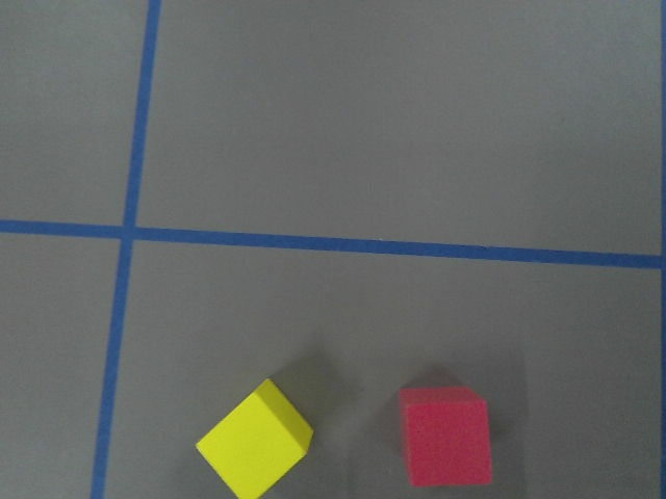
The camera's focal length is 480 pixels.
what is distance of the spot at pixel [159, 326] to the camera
Looks like 362 millimeters.
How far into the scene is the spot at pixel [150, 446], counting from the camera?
Approximately 355 millimeters.
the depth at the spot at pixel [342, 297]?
Maybe 360 millimeters.
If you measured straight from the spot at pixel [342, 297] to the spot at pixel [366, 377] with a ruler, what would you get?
Estimated: 61 millimeters.
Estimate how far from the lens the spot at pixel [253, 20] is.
Somewhere near 381 millimeters.
